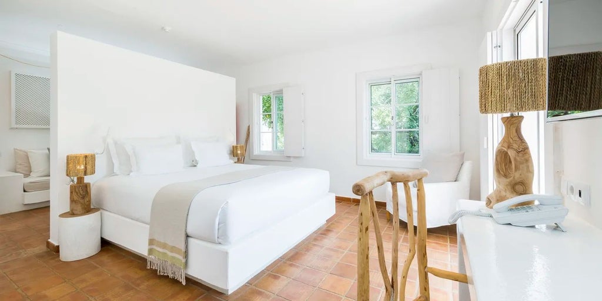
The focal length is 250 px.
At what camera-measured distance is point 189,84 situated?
3908mm

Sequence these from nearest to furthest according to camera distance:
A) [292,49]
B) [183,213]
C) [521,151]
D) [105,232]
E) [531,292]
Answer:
[531,292] → [521,151] → [183,213] → [105,232] → [292,49]

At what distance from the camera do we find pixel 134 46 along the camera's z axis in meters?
4.28

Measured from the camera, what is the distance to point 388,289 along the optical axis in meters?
0.83

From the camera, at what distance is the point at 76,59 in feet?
8.58

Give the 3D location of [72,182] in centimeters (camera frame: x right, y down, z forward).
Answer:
(-230, 32, 249)

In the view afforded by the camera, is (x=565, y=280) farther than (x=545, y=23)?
No

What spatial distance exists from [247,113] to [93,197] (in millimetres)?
3307

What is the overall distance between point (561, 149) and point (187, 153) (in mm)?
3918

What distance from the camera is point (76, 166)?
237 cm

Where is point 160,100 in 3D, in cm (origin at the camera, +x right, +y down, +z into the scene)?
(-200, -71, 351)

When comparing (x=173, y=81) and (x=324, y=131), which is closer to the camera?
(x=173, y=81)

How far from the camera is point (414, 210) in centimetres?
281

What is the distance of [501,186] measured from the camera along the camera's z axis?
1.09 m

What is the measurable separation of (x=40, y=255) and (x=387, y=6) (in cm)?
457

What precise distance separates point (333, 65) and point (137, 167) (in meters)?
3.36

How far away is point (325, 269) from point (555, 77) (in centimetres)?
192

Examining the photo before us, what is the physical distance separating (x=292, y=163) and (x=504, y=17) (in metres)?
3.64

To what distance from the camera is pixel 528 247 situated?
0.73 meters

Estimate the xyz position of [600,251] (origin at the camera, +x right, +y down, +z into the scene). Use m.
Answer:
(0.85, 0.28, 0.70)

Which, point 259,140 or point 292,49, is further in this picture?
point 259,140

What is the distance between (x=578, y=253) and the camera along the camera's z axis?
685 mm

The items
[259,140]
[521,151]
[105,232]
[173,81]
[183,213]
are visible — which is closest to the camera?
[521,151]
